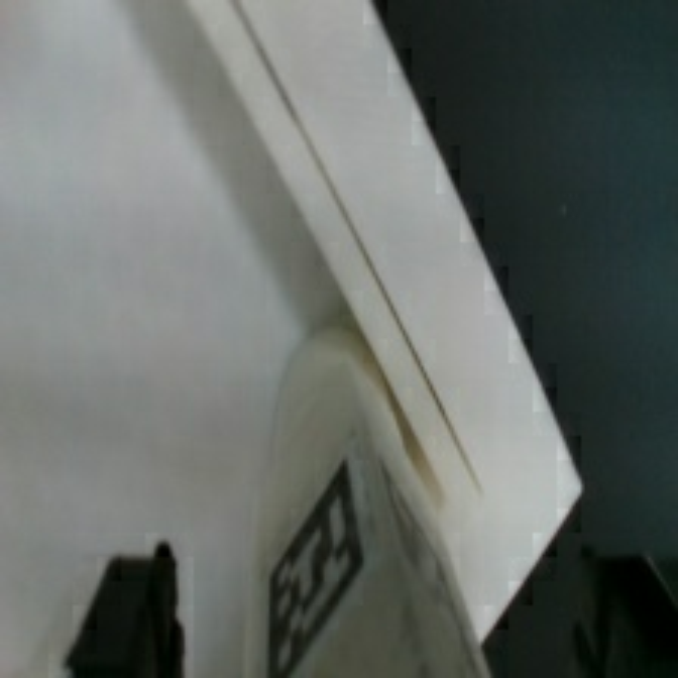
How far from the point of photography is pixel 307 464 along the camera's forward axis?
0.099 metres

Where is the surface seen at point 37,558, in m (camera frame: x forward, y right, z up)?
(0.135, -0.086, -0.036)

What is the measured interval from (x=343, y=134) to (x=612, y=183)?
9.0 centimetres

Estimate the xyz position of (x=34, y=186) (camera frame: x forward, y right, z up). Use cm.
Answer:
(12.0, -7.7, 2.1)

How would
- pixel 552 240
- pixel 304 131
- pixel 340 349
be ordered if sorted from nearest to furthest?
pixel 304 131 → pixel 340 349 → pixel 552 240

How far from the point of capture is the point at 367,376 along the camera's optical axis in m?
0.115

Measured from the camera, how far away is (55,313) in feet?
0.410

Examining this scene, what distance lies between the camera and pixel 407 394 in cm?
11.3

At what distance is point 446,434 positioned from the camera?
0.116 metres

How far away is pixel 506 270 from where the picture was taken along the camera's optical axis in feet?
0.468

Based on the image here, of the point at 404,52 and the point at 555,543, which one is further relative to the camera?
the point at 555,543

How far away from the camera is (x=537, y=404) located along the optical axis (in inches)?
4.65

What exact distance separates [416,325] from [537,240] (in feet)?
0.177

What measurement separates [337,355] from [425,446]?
25 millimetres

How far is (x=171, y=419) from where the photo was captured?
0.133m

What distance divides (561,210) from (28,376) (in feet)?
0.494

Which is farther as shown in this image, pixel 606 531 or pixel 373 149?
pixel 606 531

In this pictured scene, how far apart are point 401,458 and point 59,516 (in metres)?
0.097

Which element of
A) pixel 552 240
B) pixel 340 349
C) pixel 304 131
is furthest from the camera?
pixel 552 240

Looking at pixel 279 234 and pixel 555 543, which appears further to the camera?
pixel 555 543

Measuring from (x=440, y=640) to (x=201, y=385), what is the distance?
8.7 cm

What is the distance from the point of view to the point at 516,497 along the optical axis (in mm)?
121

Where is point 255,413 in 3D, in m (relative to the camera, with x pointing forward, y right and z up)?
(0.135, -0.025, -0.013)
